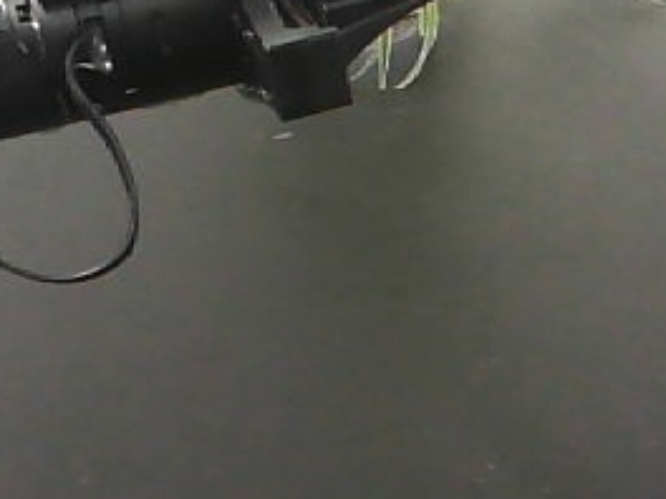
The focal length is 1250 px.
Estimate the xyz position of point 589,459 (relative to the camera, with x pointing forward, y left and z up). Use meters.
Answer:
(0.533, -0.111, -0.092)

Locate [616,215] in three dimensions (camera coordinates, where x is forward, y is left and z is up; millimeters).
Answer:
(746, -172, 21)

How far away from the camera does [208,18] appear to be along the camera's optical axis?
35.3 centimetres

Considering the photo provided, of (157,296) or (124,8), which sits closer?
(124,8)

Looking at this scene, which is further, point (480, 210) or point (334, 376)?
point (480, 210)

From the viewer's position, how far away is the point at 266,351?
25.05 inches

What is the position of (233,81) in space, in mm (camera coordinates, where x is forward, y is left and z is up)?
(371, 28, 48)

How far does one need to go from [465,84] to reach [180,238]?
29.6 centimetres

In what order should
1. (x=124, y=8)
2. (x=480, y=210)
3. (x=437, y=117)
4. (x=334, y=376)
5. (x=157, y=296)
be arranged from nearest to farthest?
(x=124, y=8) < (x=334, y=376) < (x=157, y=296) < (x=480, y=210) < (x=437, y=117)

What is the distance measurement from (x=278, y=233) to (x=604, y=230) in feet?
0.635

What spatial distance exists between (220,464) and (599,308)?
22.2 centimetres

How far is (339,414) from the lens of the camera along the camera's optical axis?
580 millimetres

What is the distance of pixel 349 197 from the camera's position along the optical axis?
79.1 cm

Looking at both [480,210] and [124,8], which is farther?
[480,210]

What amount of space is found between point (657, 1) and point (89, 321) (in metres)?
0.649

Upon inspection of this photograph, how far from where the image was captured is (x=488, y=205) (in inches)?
30.36

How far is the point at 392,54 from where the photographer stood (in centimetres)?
103.0

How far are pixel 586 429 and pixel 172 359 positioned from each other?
0.212 m

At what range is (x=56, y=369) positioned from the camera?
2.104 ft

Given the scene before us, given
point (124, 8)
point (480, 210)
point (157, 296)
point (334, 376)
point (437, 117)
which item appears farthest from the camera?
point (437, 117)

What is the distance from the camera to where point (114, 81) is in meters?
0.358

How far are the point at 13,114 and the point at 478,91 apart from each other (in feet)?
2.042

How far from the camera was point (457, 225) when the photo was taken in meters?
0.749
